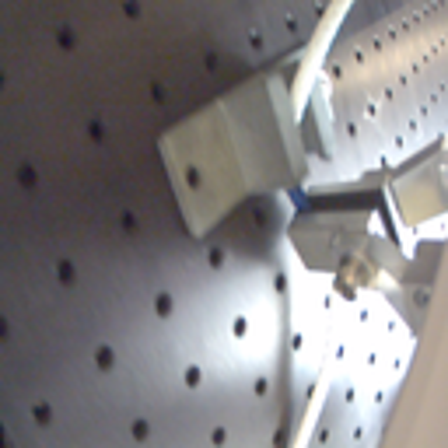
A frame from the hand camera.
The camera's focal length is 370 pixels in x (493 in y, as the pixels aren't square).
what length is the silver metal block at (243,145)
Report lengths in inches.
1.7 inches.
